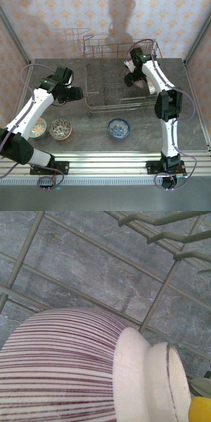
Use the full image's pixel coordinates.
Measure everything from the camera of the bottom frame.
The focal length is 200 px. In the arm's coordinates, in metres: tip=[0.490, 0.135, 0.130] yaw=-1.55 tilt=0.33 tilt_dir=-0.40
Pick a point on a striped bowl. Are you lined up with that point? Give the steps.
Striped bowl: at (53, 378)
Where the gripper would land: (96, 405)
Error right in the image ≈ -0.018 m
Error up in the image ≈ 0.021 m
Image right, in the arm's axes = (cos(yaw), sin(yaw)) = (cos(-1.55), sin(-1.55)) = (0.021, -1.000)
Image up, in the arm's axes = (-sin(yaw), cos(yaw)) = (1.000, 0.021)
Move = error right × image right + error up × image up = -0.018 × (0.021, -1.000) + 0.021 × (1.000, 0.021) = (0.021, 0.018) m
Goal = tip + move = (0.490, 0.135) + (0.021, 0.018) = (0.511, 0.153) m
Length of the move = √(0.021² + 0.018²) = 0.028 m
Lined up (within 0.02 m)? 0.028 ≥ 0.02, so no
